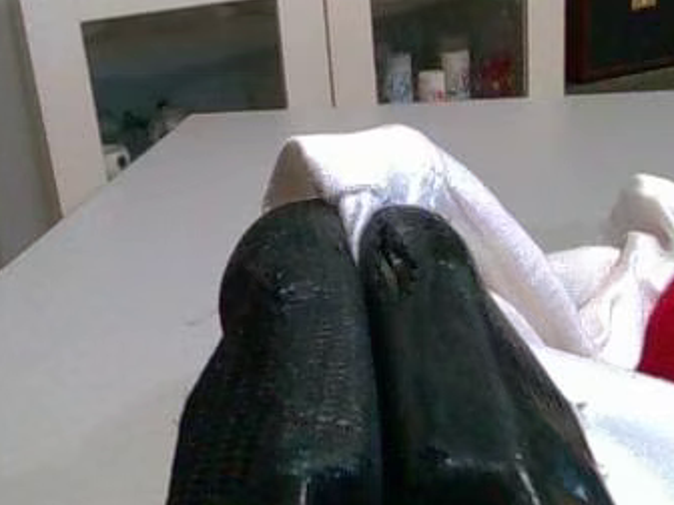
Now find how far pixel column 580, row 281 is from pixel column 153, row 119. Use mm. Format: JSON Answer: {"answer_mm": 788}
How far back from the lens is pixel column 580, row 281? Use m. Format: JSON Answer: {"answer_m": 0.30}
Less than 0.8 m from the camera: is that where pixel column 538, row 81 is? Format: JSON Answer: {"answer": false}
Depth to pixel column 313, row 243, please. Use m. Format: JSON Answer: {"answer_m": 0.08}
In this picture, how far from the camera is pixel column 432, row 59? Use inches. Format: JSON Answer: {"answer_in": 48}
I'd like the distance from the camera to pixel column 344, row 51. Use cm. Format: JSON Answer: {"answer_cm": 105}
